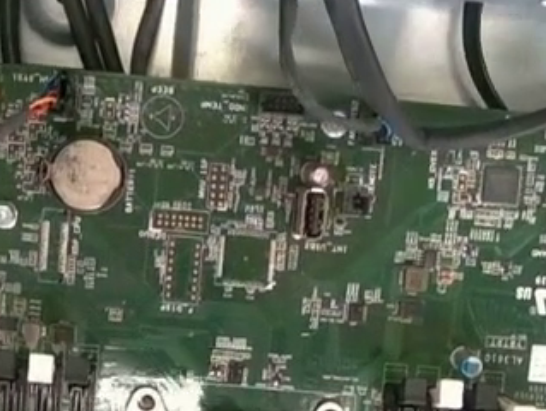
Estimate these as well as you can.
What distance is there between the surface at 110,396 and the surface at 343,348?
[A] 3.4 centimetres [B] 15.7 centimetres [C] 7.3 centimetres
C
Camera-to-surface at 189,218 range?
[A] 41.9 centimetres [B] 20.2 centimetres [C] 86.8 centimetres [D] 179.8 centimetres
B
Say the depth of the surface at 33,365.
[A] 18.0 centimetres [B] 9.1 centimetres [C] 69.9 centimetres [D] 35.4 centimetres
A
